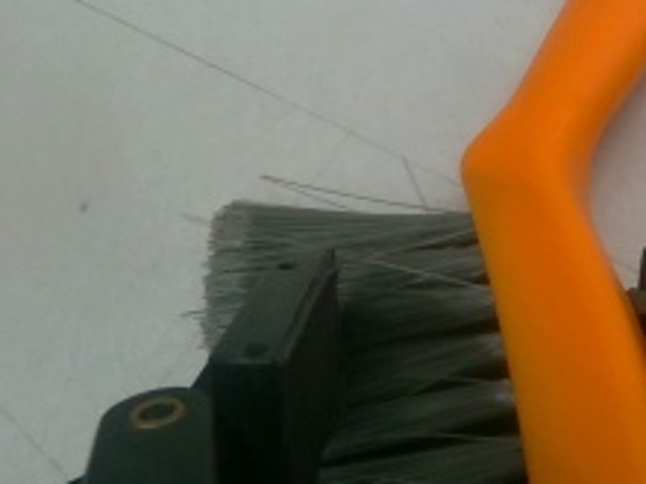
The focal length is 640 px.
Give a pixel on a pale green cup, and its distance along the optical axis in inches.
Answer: Pale green cup not found
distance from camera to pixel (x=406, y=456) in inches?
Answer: Approximately 3.6 inches
